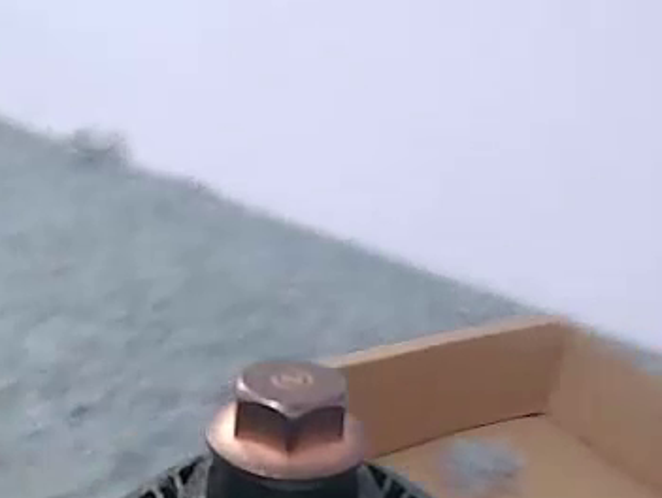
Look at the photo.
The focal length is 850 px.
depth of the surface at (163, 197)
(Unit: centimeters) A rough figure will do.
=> I'd say 47 cm.
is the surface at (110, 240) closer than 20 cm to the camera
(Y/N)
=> N
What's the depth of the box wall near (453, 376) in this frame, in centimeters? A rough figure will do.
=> 28 cm.
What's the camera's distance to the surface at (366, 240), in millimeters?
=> 462 mm from the camera.
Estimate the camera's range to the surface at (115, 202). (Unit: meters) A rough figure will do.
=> 0.45 m from the camera.
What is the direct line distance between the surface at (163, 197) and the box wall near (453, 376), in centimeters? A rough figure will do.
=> Looks like 24 cm.
